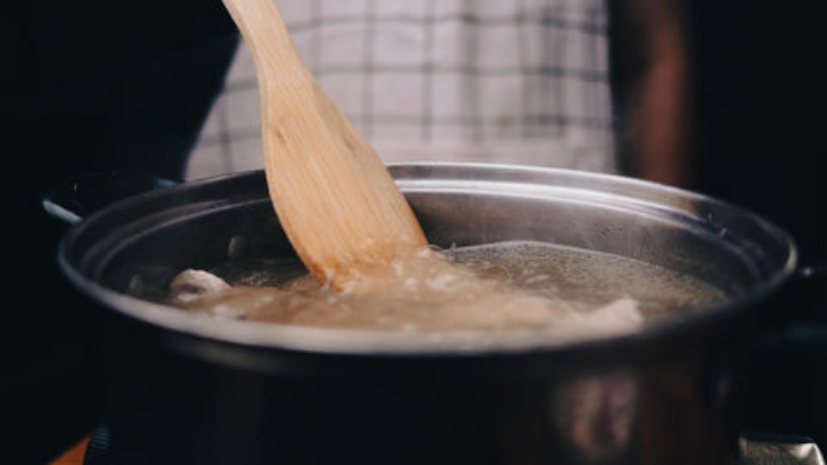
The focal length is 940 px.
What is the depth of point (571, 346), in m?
0.28
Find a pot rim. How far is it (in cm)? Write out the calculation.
Position in the image: (460, 336)
Endpoints: (83, 292), (793, 252)
Apparent span = sqrt((793 - 83)**2 + (292 - 252)**2) = 711 px
Actual span ~ 21.5 cm
Depth = focal length * actual span / apparent span = 940 * 21.5 / 711 = 28.4 cm
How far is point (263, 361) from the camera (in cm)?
28.9
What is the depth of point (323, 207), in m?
0.43
